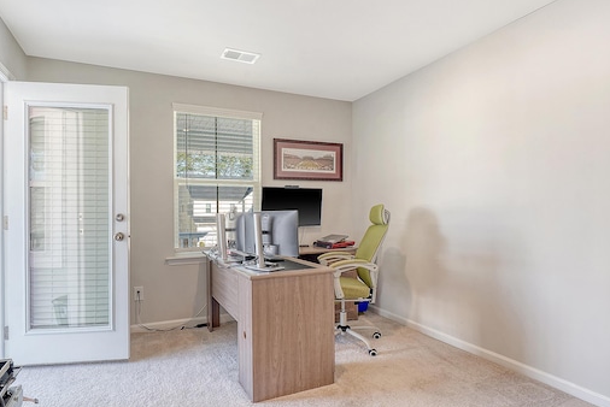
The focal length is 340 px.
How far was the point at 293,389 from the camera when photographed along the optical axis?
2191mm

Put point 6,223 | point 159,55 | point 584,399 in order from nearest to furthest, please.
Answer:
point 584,399, point 6,223, point 159,55

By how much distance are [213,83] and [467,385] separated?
358cm

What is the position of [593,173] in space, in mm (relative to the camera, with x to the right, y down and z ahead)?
(1798, -181, 2177)

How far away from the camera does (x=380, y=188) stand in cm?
394

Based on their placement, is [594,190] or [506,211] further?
[506,211]

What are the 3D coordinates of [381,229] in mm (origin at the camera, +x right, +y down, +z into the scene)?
(713, 247, 3189)

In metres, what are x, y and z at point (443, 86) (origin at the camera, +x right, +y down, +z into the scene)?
(1.26, -1.08, 3.19)

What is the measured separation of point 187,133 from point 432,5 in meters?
2.51

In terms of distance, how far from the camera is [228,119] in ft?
12.4

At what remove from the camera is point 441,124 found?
10.5 feet

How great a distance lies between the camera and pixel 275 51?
9.90 feet

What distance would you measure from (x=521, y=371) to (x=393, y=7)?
109 inches

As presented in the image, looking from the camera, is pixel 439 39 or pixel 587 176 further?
pixel 439 39

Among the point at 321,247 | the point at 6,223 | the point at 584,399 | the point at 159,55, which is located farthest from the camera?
the point at 321,247

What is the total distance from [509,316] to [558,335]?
13.2 inches

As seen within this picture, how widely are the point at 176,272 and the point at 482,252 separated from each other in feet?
9.48

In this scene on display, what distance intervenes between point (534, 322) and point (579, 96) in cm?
155

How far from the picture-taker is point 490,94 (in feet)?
9.14

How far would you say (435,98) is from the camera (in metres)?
3.26

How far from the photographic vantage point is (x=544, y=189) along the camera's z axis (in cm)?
241

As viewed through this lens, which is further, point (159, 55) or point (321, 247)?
point (321, 247)

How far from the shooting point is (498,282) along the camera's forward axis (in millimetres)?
2675
